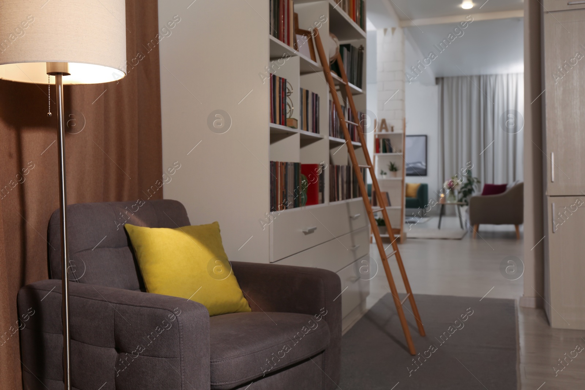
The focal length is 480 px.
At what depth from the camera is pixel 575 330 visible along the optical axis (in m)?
2.94

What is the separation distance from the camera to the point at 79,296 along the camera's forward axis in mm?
1512

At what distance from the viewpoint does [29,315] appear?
1.64 meters

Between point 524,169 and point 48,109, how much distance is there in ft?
9.91

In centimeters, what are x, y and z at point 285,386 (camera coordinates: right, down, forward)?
(-2, 64, 162)

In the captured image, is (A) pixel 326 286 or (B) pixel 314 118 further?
(B) pixel 314 118

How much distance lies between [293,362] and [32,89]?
53.9 inches

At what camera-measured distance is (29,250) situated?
176 centimetres

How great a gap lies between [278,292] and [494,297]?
241cm

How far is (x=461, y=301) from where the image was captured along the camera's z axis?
11.8 feet

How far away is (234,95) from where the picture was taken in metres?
2.22

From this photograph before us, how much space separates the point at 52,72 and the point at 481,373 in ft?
7.06

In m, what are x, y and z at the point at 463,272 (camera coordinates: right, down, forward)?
(1.64, 0.75, 4.65)

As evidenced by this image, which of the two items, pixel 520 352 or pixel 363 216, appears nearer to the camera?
pixel 520 352

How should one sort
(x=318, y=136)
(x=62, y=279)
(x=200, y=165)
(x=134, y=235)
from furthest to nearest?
(x=318, y=136), (x=200, y=165), (x=134, y=235), (x=62, y=279)

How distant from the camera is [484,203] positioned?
729cm

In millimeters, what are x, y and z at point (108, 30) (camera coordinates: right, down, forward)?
(-537, -480, 1411)

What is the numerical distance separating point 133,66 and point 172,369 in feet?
4.93

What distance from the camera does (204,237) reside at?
1947 mm

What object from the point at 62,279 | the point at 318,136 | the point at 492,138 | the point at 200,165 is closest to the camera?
the point at 62,279

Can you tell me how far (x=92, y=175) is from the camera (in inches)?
79.9

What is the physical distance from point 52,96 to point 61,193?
2.14 feet

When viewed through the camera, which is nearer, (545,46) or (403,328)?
(403,328)
